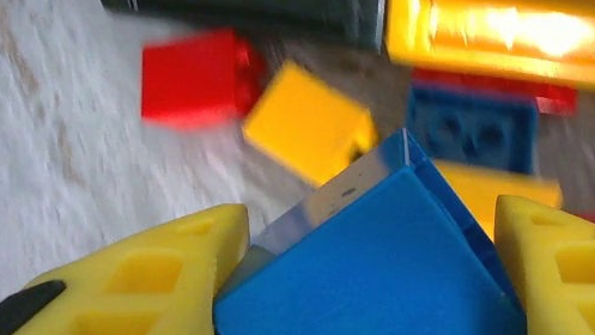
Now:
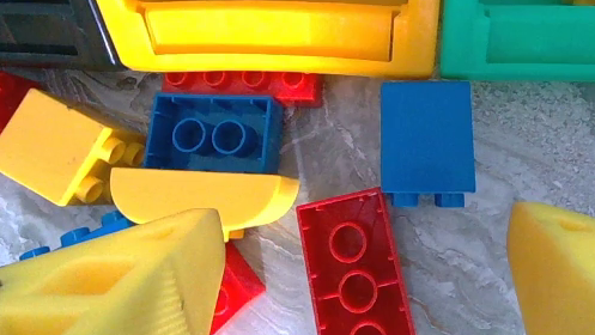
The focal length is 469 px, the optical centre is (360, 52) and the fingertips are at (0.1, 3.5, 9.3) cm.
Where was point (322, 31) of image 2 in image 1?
out of view
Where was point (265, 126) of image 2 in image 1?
[532, 133]
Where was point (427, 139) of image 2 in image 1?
out of view
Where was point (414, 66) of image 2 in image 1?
out of view
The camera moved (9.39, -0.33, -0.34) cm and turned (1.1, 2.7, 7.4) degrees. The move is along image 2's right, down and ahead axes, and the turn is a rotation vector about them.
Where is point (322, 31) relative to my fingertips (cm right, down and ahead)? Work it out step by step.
In image 1: out of view, so can't triangulate
Depth ≈ 16.7 cm
Right of the camera = (x - centre x) * depth / focal length = (322 - 360) * 16.7 / 469 = -1.4 cm
Down from the camera = (y - centre y) * depth / focal length = (31 - 52) * 16.7 / 469 = -0.7 cm
From the fingertips = (right, down, depth) - fingertips = (-1.4, -0.7, 16.7) - (0.1, 3.5, 9.3) = (-1.5, -4.2, 7.4) cm
Between the fingers? no
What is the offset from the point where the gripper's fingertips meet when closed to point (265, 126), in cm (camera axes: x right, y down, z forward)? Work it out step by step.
In image 1: (532, 133)
Lens distortion: small
Corrected for the turn = (532, 133) rotated by (-1.1, -2.7, -7.4) degrees = (517, 120)
Disparity in x = 517 - 265 = 252 px
Pixels from centre = 517 - 360 = 157 px
Depth = (focal length * move right - pixels from centre * move ahead) / disparity = (469 * 9.39 - 157 * (-0.34)) / 252 = (4403.91 - (-53.38)) / 252 = 4457.29 / 252 = 17.7 cm
Right of the camera = (x - centre x) * depth / focal length = (265 - 360) * 17.7 / 469 = -3.6 cm
Down from the camera = (y - centre y) * depth / focal length = (126 - 52) * 17.7 / 469 = 2.8 cm
From the fingertips = (right, down, depth) - fingertips = (-3.6, 2.8, 17.7) - (0.1, 3.5, 9.3) = (-3.7, -0.7, 8.4) cm
Between the fingers? no
